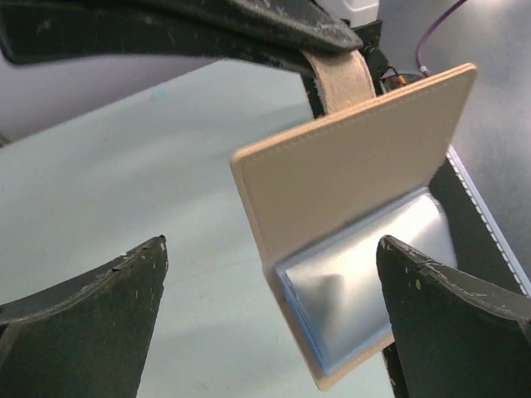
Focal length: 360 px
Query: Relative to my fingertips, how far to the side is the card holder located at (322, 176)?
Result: 2.1cm right.
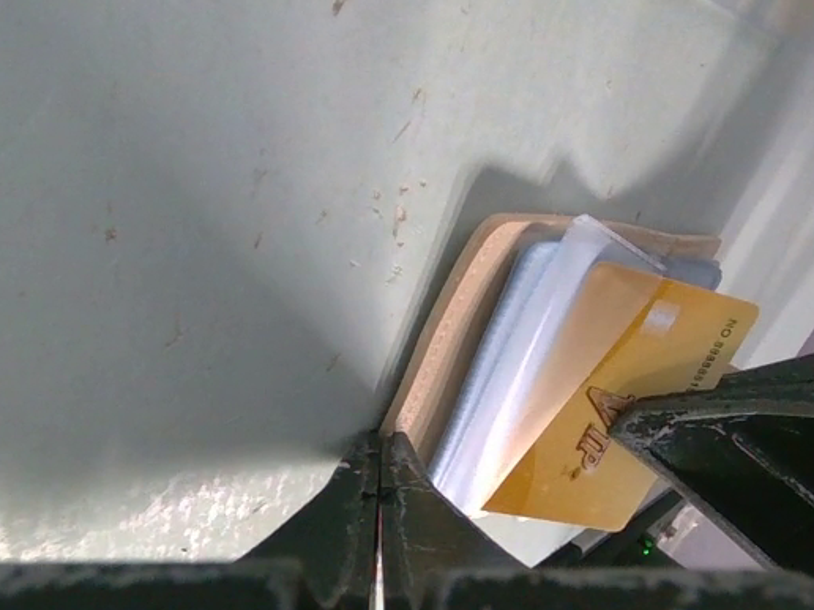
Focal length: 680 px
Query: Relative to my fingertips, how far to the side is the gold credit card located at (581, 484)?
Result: 6.0cm right.
